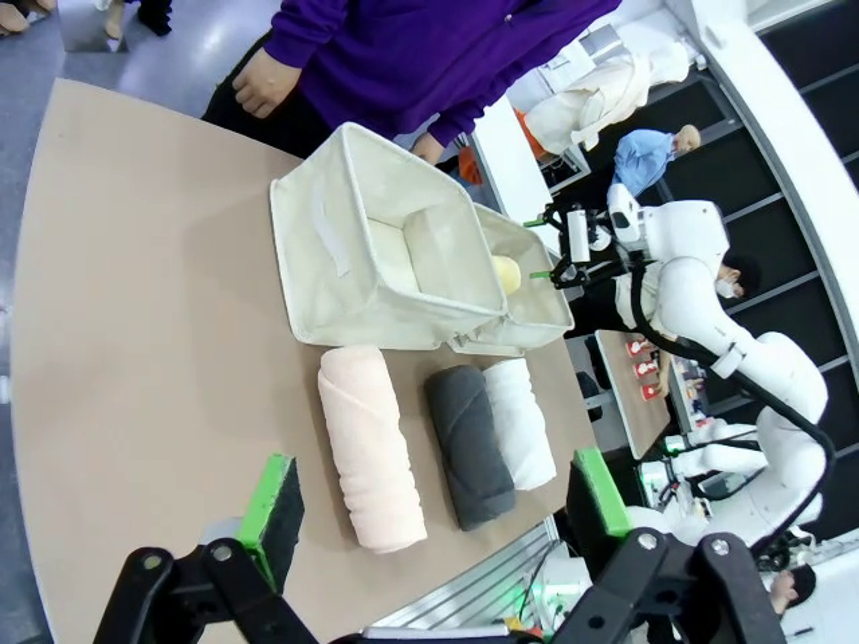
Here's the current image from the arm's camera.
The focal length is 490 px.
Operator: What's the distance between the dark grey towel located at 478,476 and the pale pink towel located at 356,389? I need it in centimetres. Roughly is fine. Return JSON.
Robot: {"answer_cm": 22}
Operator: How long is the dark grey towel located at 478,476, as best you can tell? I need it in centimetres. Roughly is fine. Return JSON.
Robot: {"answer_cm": 21}
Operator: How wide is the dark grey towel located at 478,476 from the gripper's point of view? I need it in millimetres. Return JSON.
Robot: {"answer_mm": 75}
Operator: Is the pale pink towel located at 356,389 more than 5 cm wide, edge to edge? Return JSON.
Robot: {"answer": true}
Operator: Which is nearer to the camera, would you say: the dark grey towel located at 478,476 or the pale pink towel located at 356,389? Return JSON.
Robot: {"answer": "pale pink towel"}
